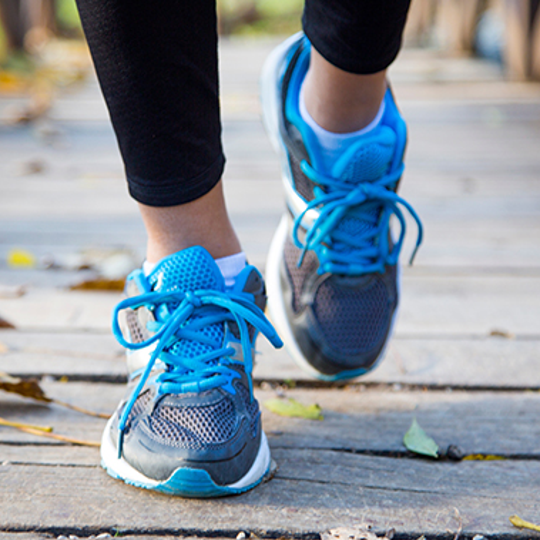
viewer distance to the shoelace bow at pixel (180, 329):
616 millimetres
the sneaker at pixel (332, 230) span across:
101 millimetres
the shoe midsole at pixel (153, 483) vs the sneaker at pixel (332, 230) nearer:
the shoe midsole
